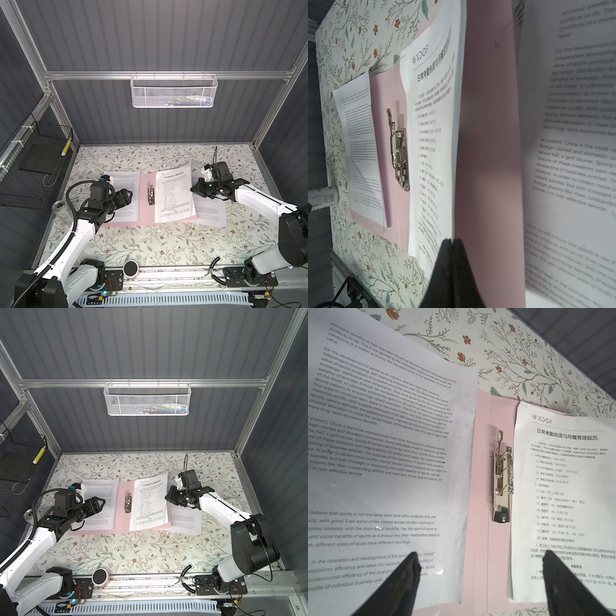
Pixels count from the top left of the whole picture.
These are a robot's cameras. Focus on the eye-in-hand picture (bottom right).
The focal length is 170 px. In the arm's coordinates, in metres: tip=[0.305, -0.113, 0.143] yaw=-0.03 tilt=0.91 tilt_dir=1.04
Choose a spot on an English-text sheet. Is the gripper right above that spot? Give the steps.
English-text sheet: pixel (368, 442)
Spot straight below the gripper: (420, 539)
Error right in the image ≈ -0.066 m
Error up in the image ≈ 0.098 m
Image right, in the arm's axes = (cos(yaw), sin(yaw)) = (cos(-0.03), sin(-0.03)) = (1.000, -0.030)
Image up, in the arm's axes = (-sin(yaw), cos(yaw)) = (0.030, 1.000)
Move = error right * image right + error up * image up = -0.066 * (1.000, -0.030) + 0.098 * (0.030, 1.000) = (-0.063, 0.100) m
Target = tip + move = (0.305, -0.113) + (-0.063, 0.100) = (0.242, -0.013) m
Length of the move = sqrt((-0.063)^2 + 0.100^2) = 0.118 m
Lined up (within 0.02 m)? 0.118 >= 0.02, so no
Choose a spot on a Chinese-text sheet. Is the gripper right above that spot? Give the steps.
Chinese-text sheet: pixel (576, 494)
Spot straight below the gripper: (420, 539)
Error right in the image ≈ 0.259 m
Error up in the image ≈ 0.060 m
Image right, in the arm's axes = (cos(yaw), sin(yaw)) = (cos(-0.03), sin(-0.03)) = (1.000, -0.030)
Image up, in the arm's axes = (-sin(yaw), cos(yaw)) = (0.030, 1.000)
Move = error right * image right + error up * image up = 0.259 * (1.000, -0.030) + 0.060 * (0.030, 1.000) = (0.261, 0.052) m
Target = tip + move = (0.305, -0.113) + (0.261, 0.052) = (0.566, -0.061) m
Length of the move = sqrt(0.261^2 + 0.052^2) = 0.266 m
Lined up (within 0.02 m)? 0.266 >= 0.02, so no
